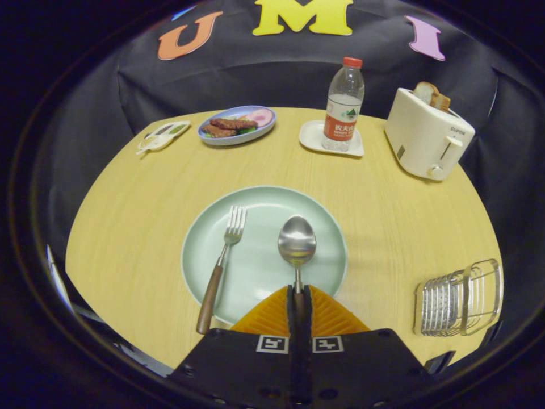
closest to cam between the spot at (290,274) and the spot at (230,154)?
spot at (290,274)
the depth at the spot at (449,191) in inches? Number only.
9.9
Estimate depth: the spot at (194,251). I need it in inches. Number only.
8.5
Checking: how far is the spot at (219,254) from my camera right now in inches? Number only.
8.7
Would you say the spot at (179,154) sits under 7 inches away from the camera? Answer yes or no.
No.
The spot at (343,208) — depth in inches? Number only.
10.2
How much is the distance from the spot at (230,154) to the spot at (290,274) in inches? Number only.
11.5
